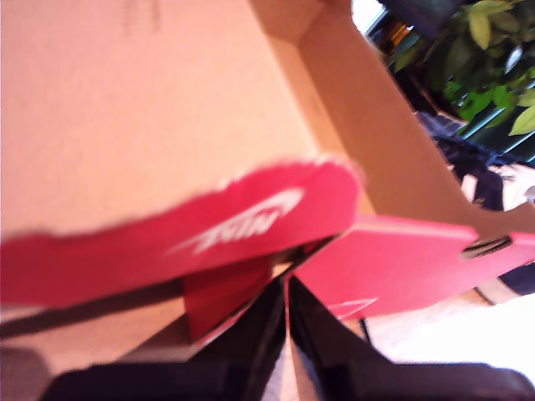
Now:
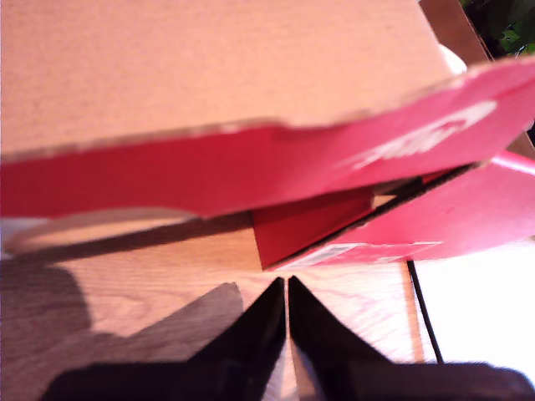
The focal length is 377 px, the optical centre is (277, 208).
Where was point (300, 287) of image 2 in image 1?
on the gripper
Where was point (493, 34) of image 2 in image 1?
[436, 86]
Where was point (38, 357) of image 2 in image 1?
out of view
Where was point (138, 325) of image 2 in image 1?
out of view
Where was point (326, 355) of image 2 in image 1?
on the gripper
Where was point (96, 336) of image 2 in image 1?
out of view
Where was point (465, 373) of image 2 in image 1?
on the gripper
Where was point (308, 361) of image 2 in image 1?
on the gripper
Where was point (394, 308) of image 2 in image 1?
hidden
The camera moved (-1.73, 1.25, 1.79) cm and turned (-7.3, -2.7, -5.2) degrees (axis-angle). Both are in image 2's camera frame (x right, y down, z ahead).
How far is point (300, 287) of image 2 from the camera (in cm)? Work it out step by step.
Match in image 1: it moves with the camera, so can't triangulate
Depth by eye ≈ 11.9 cm
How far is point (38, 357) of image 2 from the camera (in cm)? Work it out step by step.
Match in image 1: out of view, so can't triangulate
Depth by eye ≈ 11.8 cm
